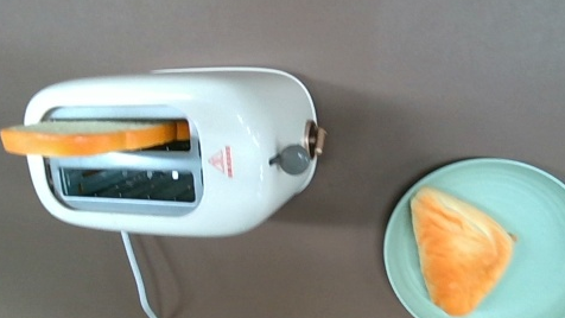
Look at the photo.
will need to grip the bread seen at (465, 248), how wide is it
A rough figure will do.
That'd be about 11 cm.
